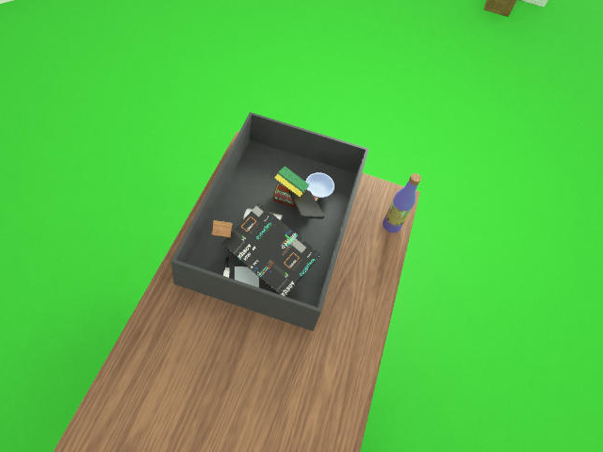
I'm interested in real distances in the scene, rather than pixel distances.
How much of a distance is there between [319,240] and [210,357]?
476 millimetres

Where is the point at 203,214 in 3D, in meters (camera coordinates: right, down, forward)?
(-0.275, -0.033, 1.422)

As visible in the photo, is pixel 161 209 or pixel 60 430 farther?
pixel 161 209

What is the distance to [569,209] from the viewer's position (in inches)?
103.21

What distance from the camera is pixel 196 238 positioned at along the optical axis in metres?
1.426

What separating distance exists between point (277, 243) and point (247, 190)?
0.269 m

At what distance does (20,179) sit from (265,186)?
131.2cm

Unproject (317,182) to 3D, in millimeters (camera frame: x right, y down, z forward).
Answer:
(52, -140, 1618)

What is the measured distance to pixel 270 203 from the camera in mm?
1578

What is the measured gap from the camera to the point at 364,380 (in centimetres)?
130.2

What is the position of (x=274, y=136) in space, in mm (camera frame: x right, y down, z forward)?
(-89, -296, 1670)

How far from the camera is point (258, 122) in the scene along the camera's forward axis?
1.644 m

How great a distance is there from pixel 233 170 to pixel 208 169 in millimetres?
850

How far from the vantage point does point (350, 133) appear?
271.2 centimetres

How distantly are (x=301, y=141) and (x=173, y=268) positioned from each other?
2.027 ft

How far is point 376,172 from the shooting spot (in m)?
2.576

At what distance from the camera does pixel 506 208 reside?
8.409 feet

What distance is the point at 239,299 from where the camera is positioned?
133.7 centimetres

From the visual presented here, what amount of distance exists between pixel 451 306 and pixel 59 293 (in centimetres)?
161.0
